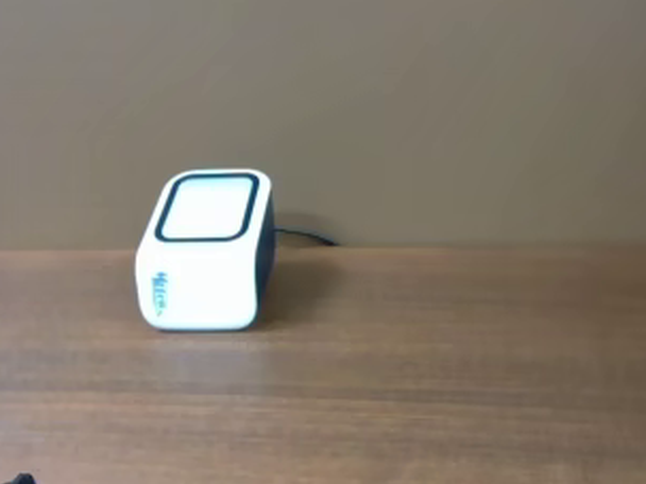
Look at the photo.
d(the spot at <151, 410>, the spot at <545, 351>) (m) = 0.260
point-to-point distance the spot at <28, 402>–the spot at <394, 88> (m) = 0.366
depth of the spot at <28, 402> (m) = 0.459
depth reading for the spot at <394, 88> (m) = 0.585
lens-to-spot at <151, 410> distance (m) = 0.436
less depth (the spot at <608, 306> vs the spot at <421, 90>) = spot at <608, 306>
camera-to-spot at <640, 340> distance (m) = 0.458
